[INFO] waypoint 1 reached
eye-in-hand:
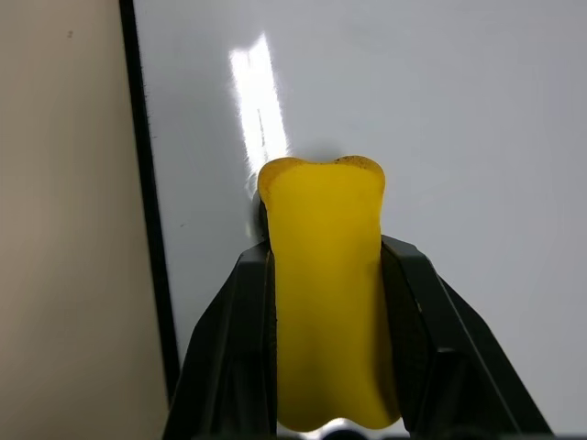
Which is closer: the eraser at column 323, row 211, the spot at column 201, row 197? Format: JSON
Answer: {"answer": "eraser at column 323, row 211"}
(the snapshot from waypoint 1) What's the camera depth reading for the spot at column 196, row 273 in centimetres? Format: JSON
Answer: {"answer_cm": 11.7}
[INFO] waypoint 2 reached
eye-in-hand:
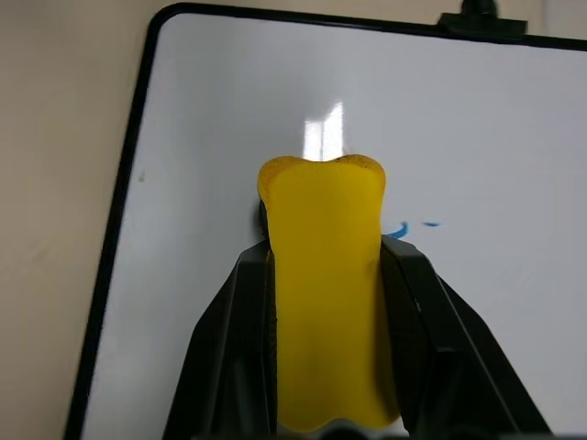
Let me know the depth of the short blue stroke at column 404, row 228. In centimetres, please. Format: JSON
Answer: {"answer_cm": 12.3}
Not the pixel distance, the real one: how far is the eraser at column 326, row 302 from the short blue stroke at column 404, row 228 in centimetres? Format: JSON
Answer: {"answer_cm": 5.2}
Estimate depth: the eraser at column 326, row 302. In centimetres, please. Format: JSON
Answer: {"answer_cm": 8.4}
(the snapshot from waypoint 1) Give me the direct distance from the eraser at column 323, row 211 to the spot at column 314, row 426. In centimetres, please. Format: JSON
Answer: {"answer_cm": 4.9}
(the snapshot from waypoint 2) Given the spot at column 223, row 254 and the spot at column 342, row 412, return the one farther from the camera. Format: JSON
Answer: {"answer": "spot at column 223, row 254"}
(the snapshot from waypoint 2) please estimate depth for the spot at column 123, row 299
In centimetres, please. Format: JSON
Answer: {"answer_cm": 11.4}
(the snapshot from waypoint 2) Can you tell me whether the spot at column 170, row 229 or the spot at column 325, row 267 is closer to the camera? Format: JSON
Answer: {"answer": "spot at column 325, row 267"}
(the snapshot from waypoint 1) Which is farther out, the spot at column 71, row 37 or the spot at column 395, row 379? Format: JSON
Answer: {"answer": "spot at column 71, row 37"}
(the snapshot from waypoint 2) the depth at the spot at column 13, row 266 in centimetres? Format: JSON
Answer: {"answer_cm": 11.2}
